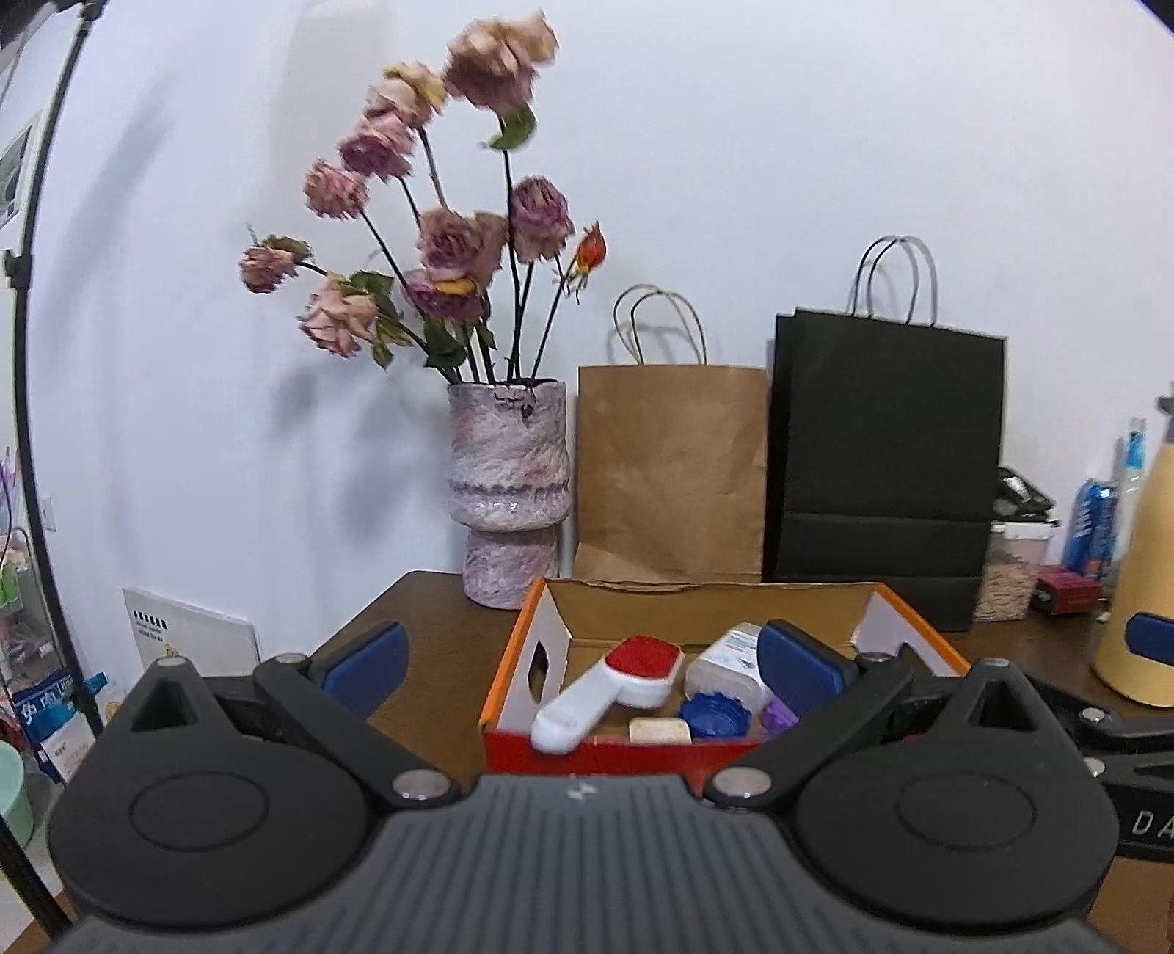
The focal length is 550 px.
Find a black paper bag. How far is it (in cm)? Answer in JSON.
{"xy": [886, 415], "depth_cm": 48.0}
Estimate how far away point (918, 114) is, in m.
0.481
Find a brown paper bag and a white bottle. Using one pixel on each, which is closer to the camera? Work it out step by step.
Brown paper bag: at (670, 461), depth ≈ 56.5 cm
White bottle: at (727, 667), depth ≈ 38.7 cm
Comparison: 38.7 < 56.5
Answer: white bottle
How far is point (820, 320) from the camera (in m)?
0.478
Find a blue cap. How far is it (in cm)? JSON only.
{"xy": [711, 713], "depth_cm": 35.3}
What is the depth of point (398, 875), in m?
0.042
